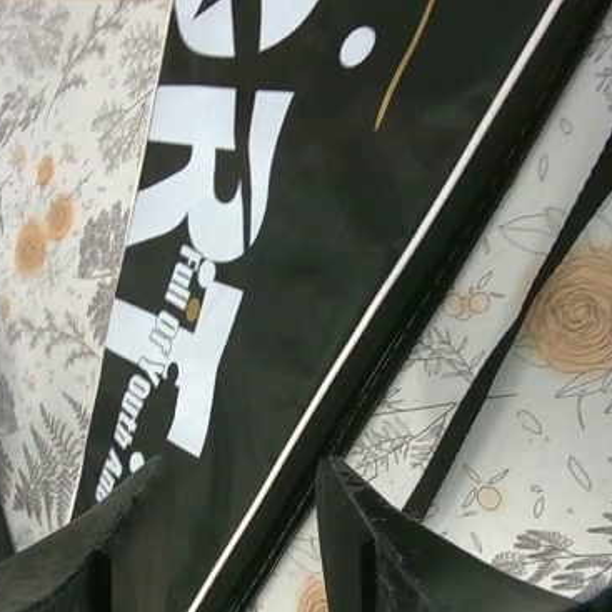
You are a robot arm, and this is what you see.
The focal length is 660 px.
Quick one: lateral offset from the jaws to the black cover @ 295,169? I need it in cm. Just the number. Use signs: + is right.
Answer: +2.4
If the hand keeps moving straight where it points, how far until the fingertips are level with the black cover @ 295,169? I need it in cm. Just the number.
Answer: 18.4
